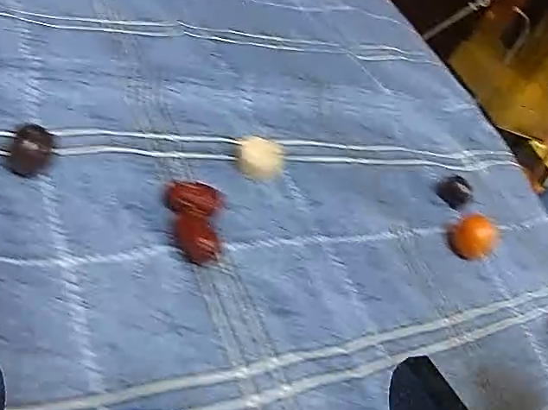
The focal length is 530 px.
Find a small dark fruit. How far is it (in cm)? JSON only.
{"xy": [454, 191], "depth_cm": 38.9}
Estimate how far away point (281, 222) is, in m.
0.31
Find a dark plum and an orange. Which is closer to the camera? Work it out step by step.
Dark plum: pixel (30, 148), depth ≈ 25.9 cm
Orange: pixel (474, 236), depth ≈ 34.3 cm
Compare the depths: 25.9 < 34.3
Answer: dark plum
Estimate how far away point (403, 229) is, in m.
0.35
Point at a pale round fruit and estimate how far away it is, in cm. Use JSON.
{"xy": [259, 156], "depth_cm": 32.5}
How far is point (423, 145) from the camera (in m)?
0.44
